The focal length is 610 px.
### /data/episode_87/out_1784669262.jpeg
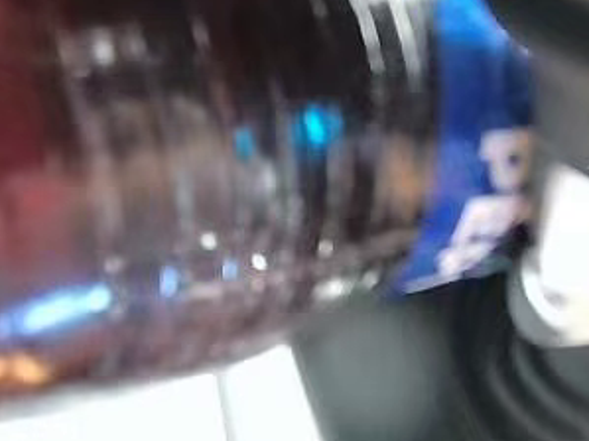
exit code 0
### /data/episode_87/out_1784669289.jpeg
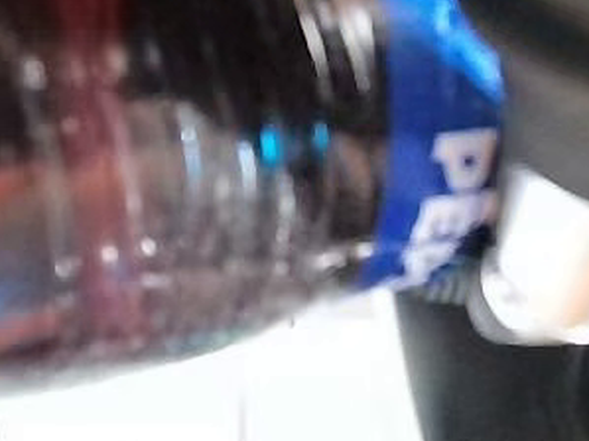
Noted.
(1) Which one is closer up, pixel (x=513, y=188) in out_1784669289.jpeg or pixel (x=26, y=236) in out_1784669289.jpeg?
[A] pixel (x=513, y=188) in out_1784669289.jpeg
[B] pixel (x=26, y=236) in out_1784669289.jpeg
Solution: [B]
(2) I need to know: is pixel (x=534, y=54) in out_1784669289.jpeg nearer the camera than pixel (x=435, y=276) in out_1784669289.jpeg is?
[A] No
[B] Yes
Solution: [B]
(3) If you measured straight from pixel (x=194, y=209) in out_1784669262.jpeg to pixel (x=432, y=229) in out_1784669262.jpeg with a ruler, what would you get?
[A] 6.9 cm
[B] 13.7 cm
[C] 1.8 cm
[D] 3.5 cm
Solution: [D]
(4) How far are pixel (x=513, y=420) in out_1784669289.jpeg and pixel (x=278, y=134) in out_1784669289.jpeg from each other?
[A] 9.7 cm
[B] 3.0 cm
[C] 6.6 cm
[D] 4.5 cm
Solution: [A]
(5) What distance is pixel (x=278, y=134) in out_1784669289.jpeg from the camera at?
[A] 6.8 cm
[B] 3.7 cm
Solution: [A]
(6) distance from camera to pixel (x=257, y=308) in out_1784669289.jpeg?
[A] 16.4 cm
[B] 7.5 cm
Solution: [B]
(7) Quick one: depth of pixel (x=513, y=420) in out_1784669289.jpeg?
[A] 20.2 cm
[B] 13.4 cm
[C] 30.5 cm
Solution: [B]
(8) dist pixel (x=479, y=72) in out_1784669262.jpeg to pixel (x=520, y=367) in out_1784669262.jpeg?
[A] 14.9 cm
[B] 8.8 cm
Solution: [B]
